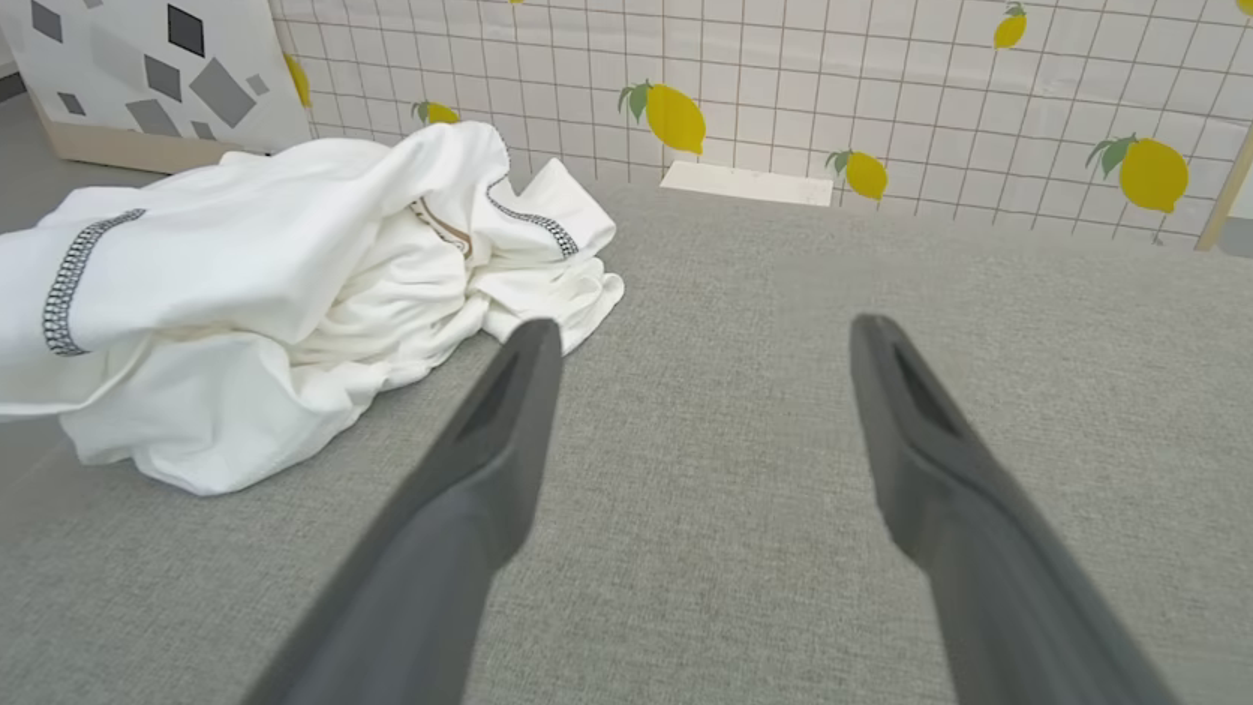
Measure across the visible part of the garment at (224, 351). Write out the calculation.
Real size ~ 12.3 cm
Edges: (182, 173), (256, 482)
Size in pixels = sqrt((256 - 182)**2 + (482 - 173)**2) = 318 px
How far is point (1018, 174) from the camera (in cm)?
89.0
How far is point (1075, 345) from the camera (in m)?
0.336
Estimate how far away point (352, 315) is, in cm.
29.4
